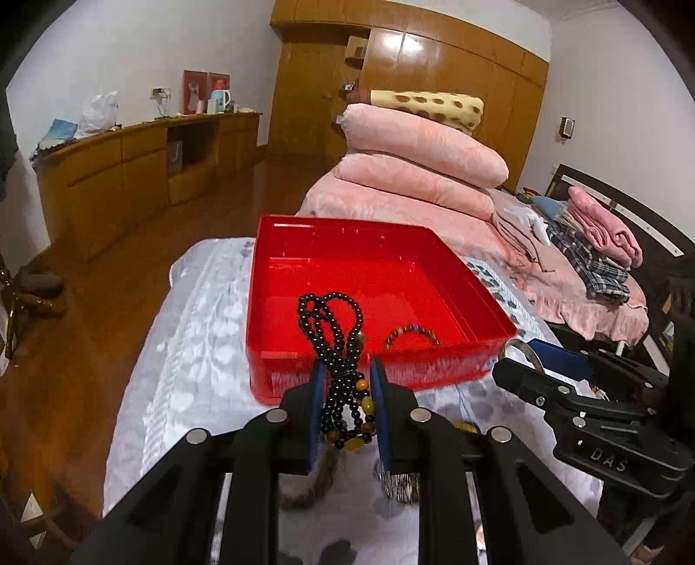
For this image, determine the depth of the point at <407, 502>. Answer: Looks like 5.9 in.
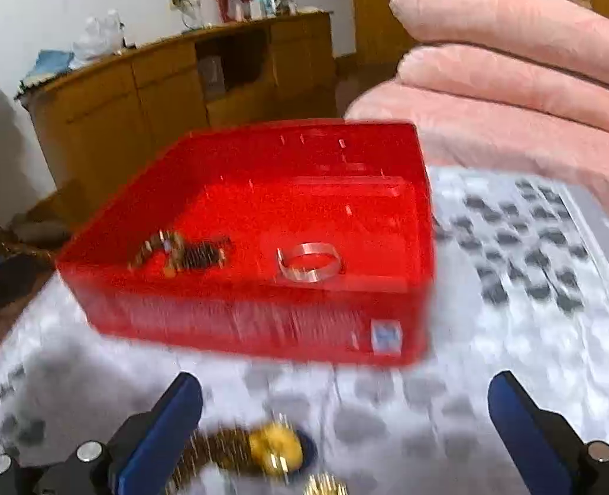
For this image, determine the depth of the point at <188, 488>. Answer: Looks like 5.9 in.
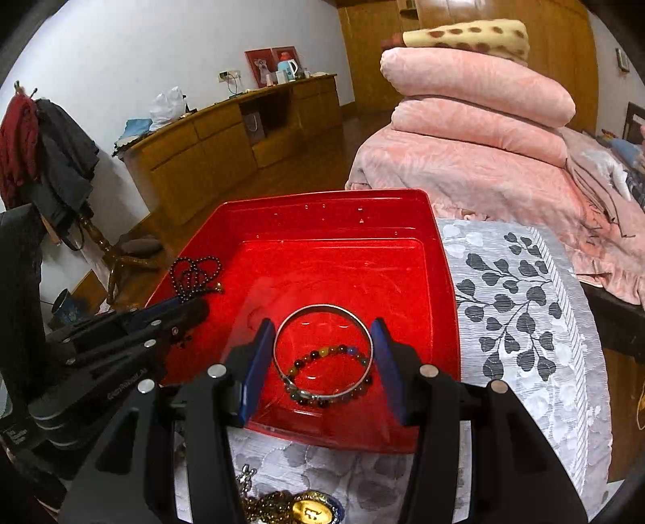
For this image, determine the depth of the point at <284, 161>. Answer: Looks like 73.7 in.
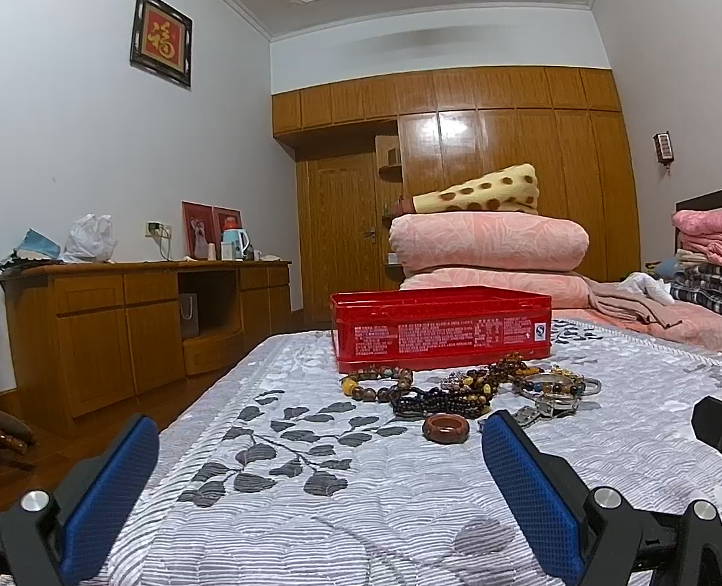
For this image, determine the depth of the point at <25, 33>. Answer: Looks like 45.5 in.
